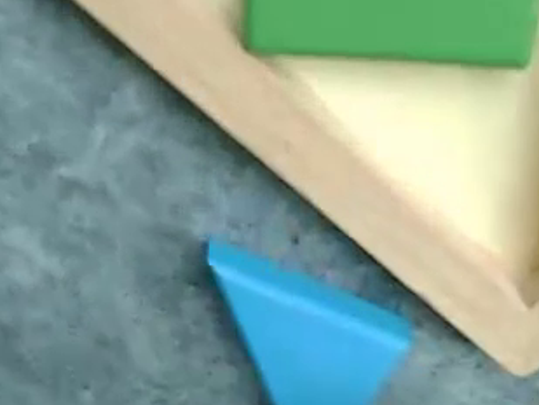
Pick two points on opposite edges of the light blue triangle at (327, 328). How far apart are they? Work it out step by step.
Actual span ~ 2.1 cm
Edge pixels: (254, 362), (377, 305)
Span in the image = sqrt((377 - 254)**2 + (362 - 305)**2) = 136 px
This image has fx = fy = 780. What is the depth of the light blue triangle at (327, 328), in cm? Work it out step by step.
Depth = focal length * actual span / span in the image = 780 * 2.1 / 136 = 12.0 cm
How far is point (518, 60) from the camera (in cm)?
9.4
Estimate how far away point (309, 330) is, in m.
0.118
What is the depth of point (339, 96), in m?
0.100
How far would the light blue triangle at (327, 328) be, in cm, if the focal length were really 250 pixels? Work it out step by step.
Depth = focal length * actual span / span in the image = 250 * 2.1 / 136 = 3.9 cm
